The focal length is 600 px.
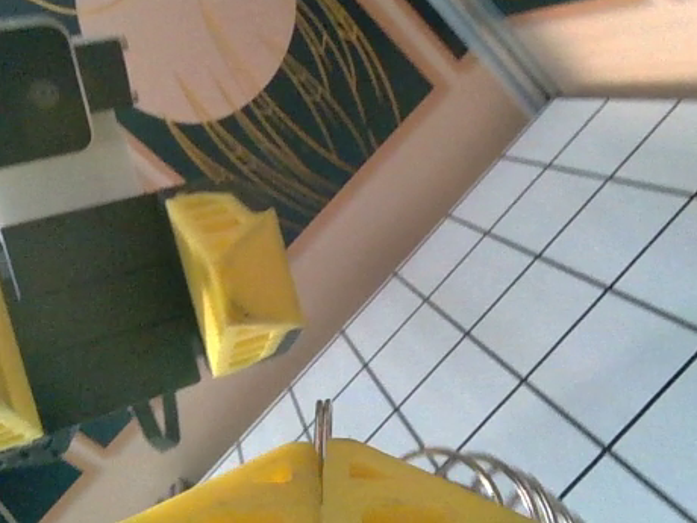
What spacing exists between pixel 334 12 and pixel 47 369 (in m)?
0.646

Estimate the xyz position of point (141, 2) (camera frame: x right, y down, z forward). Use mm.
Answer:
(-238, -298, 668)

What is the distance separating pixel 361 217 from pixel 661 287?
1.358 ft

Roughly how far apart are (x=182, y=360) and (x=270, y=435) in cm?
56.0

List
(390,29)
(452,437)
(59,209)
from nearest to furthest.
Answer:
(59,209) < (452,437) < (390,29)

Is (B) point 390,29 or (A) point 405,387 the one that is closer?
(A) point 405,387

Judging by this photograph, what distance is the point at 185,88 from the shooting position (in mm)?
706

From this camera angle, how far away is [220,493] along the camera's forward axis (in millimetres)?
73

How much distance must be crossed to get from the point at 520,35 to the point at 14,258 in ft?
2.340

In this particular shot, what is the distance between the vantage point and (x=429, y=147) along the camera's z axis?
2.639 ft

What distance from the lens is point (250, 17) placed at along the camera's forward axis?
0.704 m

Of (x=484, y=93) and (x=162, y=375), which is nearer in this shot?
(x=162, y=375)

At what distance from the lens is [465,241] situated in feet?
2.296

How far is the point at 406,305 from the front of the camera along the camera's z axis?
2.300 feet

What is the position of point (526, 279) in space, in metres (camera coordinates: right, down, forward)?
(0.167, 0.017, 0.576)

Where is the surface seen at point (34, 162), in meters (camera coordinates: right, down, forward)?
(-0.101, -0.032, 0.185)

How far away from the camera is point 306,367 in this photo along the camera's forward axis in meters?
0.782

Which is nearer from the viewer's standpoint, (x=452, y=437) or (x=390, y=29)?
(x=452, y=437)

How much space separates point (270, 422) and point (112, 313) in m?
0.590

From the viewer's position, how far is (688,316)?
1.392ft

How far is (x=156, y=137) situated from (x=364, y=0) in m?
0.305

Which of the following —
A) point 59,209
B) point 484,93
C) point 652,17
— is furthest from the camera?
point 484,93

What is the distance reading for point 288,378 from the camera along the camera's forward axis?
0.831m
